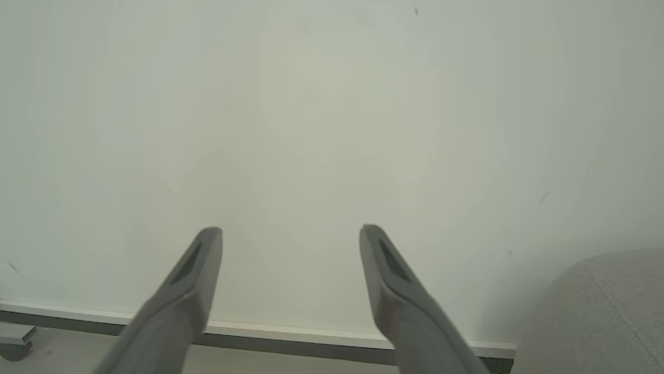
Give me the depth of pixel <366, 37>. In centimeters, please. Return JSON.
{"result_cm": 44.8}

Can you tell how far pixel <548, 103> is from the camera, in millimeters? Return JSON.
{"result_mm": 443}

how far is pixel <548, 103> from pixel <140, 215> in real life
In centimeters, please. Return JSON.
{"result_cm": 63.3}

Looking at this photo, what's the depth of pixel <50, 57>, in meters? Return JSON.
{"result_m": 0.515}

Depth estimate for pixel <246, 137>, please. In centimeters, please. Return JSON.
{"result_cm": 51.2}

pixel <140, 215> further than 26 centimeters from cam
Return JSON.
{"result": true}

